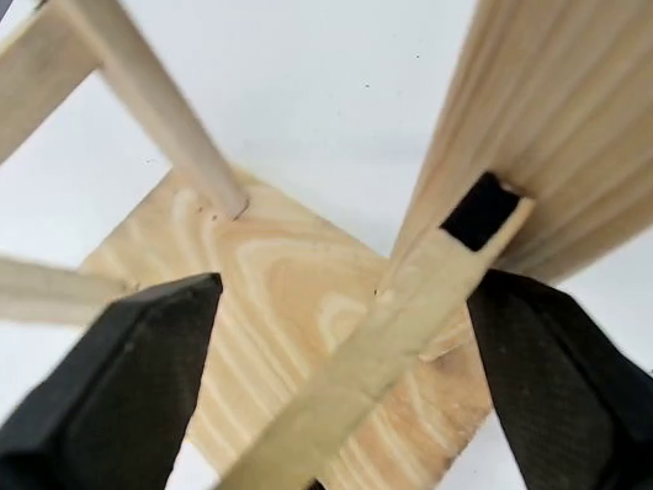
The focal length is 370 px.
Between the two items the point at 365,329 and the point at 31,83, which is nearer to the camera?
the point at 365,329

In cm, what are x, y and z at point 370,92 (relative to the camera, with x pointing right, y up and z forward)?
(3.2, 11.1, 28.0)

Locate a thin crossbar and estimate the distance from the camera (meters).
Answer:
(399, 320), 0.069 meters

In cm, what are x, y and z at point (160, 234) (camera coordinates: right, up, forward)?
(-10.9, 0.7, 24.4)

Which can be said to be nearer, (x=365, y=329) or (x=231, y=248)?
(x=365, y=329)

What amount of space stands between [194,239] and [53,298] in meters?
0.08

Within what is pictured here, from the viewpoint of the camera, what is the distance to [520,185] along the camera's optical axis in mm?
74

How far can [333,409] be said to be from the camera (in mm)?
67

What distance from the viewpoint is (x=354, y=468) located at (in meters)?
0.17

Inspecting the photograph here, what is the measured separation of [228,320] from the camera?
0.21 metres

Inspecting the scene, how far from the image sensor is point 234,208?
0.24 m

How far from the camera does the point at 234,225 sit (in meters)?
0.24

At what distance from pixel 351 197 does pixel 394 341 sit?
0.588ft

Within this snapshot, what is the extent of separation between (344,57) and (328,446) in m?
0.30

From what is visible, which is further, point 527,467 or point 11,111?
point 11,111

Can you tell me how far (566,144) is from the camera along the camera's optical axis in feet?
0.21

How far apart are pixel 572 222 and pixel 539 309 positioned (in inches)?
0.78

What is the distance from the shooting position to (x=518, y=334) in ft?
0.22
